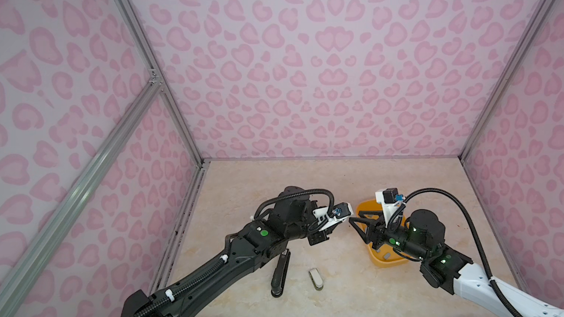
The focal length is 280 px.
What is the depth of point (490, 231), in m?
1.020
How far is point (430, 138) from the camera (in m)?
1.197
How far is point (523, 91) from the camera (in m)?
0.920
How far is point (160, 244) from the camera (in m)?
0.995
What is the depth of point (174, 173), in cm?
109.8
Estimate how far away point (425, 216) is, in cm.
59.8
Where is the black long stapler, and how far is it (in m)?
(280, 271), 0.868 m
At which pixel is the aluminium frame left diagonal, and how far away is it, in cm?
(155, 85), 91.5 cm
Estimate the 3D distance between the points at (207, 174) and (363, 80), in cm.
74.7
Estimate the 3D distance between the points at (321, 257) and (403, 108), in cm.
65.0
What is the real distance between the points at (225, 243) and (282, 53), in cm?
68.0
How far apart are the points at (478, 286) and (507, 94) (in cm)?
78.7
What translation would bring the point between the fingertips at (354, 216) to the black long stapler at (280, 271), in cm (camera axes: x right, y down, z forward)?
-21.5, 18.7, 11.7
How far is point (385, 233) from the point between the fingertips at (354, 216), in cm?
10.9
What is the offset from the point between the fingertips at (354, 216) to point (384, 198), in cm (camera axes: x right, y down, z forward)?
6.0, -5.3, -8.9
